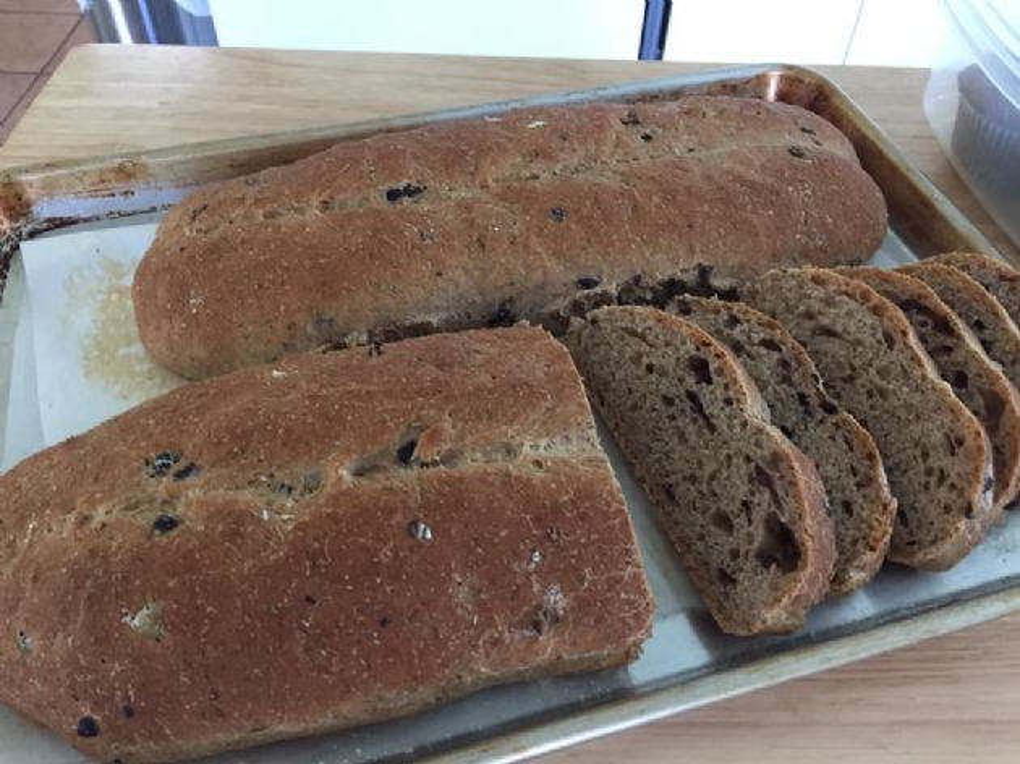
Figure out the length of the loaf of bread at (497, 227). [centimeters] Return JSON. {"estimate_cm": 29.6}
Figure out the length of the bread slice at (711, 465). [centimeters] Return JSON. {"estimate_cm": 13.0}
